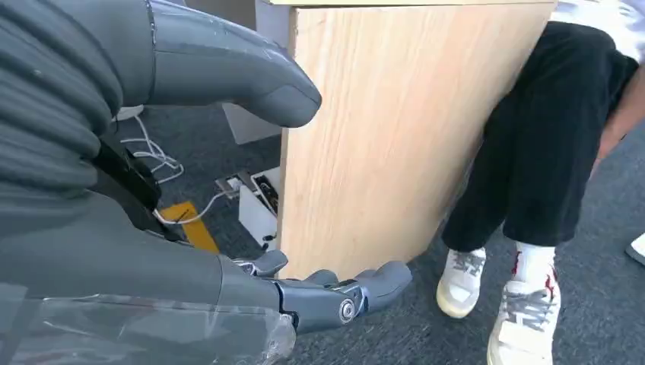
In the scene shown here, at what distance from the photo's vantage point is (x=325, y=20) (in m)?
0.32

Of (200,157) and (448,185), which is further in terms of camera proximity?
(200,157)

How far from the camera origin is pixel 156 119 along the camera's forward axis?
53.20 inches

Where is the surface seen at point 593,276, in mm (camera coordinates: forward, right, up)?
(1056, 877, -297)

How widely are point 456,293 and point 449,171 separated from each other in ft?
1.12

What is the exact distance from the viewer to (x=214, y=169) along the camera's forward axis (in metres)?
1.17

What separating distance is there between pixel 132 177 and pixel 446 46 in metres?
0.49

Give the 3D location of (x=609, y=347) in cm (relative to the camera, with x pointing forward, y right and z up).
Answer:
(87.4, 76.7, -43.5)

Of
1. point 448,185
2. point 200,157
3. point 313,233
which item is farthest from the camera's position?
point 200,157

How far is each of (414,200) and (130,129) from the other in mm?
1113

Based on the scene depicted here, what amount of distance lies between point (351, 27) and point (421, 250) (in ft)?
2.55

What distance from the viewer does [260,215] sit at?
0.90 m

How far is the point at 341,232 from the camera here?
594 millimetres

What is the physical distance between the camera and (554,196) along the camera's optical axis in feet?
1.87

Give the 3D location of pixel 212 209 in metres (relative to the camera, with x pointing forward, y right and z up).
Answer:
(1.024, -0.344, -0.077)

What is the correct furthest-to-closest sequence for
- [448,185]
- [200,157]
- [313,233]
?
[200,157] → [448,185] → [313,233]

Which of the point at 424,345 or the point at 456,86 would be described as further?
the point at 424,345

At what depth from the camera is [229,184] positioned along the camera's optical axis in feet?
3.66

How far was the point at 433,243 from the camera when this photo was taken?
1.05 metres

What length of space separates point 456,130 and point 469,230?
27.4 cm

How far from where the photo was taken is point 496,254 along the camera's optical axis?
1.10 meters

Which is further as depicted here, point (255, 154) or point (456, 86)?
point (255, 154)

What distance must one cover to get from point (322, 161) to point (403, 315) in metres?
0.59
